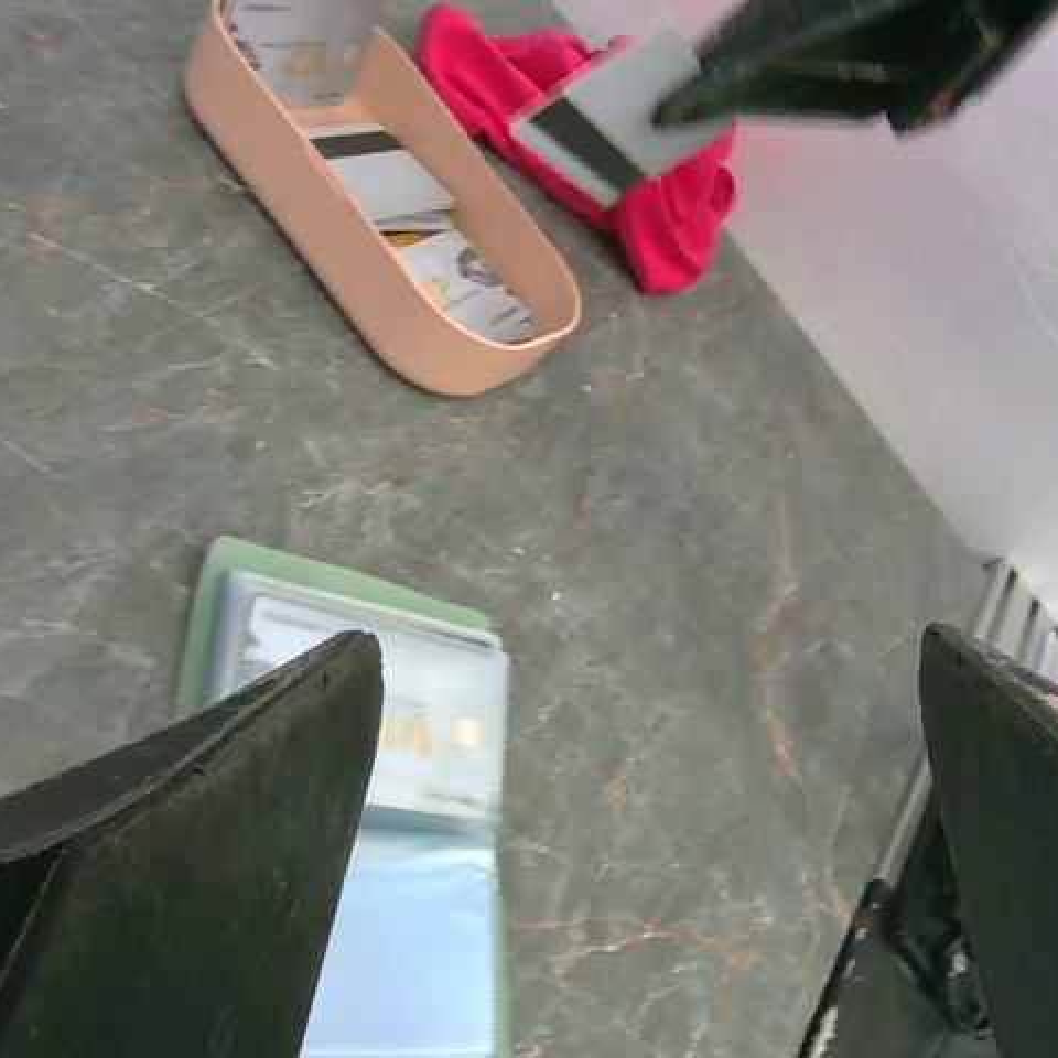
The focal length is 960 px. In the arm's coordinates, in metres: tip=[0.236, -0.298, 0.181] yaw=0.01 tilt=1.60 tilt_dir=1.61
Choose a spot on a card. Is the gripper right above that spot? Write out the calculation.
Card: pixel (587, 131)
Going straight down, the gripper lands at: (237, 947)
Offset right in the picture ≈ -0.006 m (measured in the arm's xy plane; from this camera angle, the point appears right of the landing spot)
Offset up in the picture ≈ 0.208 m
Picture right, in the arm's axes = (cos(yaw), sin(yaw)) = (cos(0.01), sin(0.01)) = (1.000, 0.010)
Picture up, in the arm's axes = (-sin(yaw), cos(yaw)) = (-0.010, 1.000)
Move = offset right × picture right + offset up × picture up = -0.006 × (1.000, 0.010) + 0.208 × (-0.010, 1.000) = (-0.008, 0.208) m
Target = tip + move = (0.236, -0.298) + (-0.008, 0.208) = (0.228, -0.090) m
Distance to move = √((-0.008)² + 0.208²) = 0.208 m
Lined up (within 0.02 m)? 0.208 ≥ 0.02, so no
